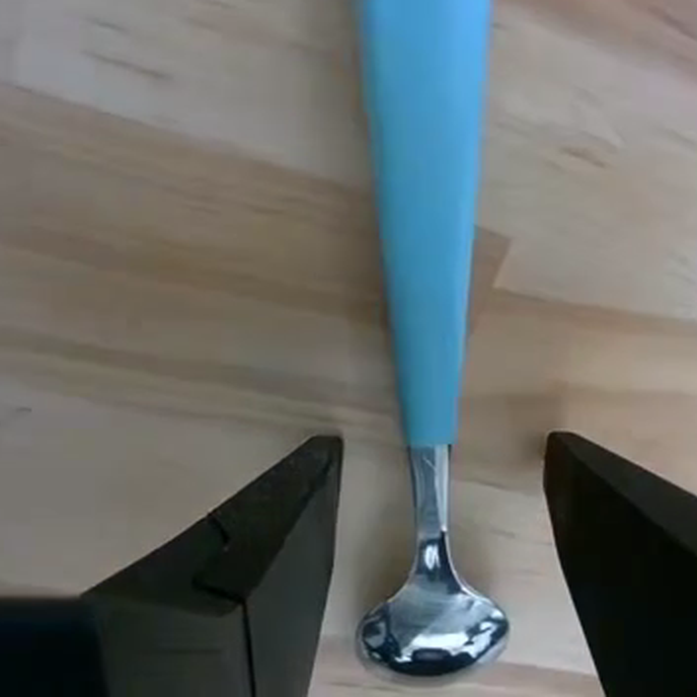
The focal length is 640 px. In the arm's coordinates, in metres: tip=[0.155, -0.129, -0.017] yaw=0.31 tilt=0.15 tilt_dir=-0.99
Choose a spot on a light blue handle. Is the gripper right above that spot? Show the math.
Light blue handle: pixel (425, 184)
Where the gripper would land: (443, 459)
Error right in the picture: about -0.005 m
Error up in the picture: about 0.049 m
Picture right, in the arm's axes = (cos(yaw), sin(yaw)) = (cos(0.31), sin(0.31)) = (0.952, 0.305)
Picture up, in the arm's axes = (-sin(yaw), cos(yaw)) = (-0.305, 0.952)
Move = error right * picture right + error up * picture up = -0.005 * (0.952, 0.305) + 0.049 * (-0.305, 0.952) = (-0.020, 0.045) m
Target = tip + move = (0.155, -0.129) + (-0.020, 0.045) = (0.135, -0.084) m
Distance to move = sqrt((-0.020)^2 + 0.045^2) = 0.049 m
Lined up (within 0.02 m)? 0.049 >= 0.02, so no
